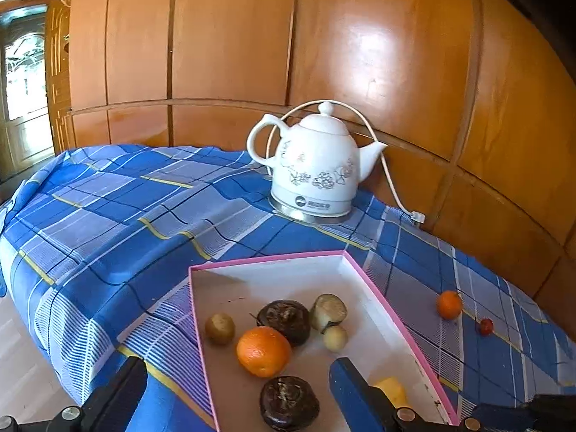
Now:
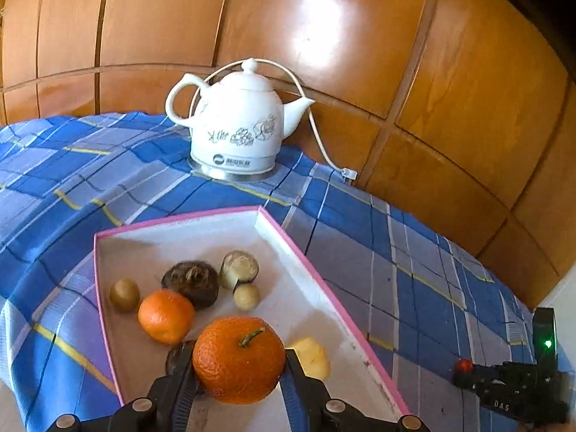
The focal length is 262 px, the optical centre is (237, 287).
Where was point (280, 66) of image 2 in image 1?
[352, 108]
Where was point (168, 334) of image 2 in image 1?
[265, 369]
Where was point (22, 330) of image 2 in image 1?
[106, 351]
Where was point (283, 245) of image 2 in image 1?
[366, 290]
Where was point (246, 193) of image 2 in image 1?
[327, 236]
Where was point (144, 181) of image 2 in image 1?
[230, 218]
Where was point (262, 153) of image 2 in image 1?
[342, 197]
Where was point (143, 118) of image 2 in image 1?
[218, 153]
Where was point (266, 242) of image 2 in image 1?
[349, 286]
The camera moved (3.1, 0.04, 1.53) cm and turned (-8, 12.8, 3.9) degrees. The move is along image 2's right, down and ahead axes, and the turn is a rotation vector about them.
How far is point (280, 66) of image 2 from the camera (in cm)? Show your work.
Match in image 1: (352, 108)
Lens distortion: too large to triangulate
Depth by eye ~ 36.8 cm
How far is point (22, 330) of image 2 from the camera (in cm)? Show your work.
Match in image 1: (106, 351)
Lens distortion: too large to triangulate
Depth by eye ~ 17.2 cm
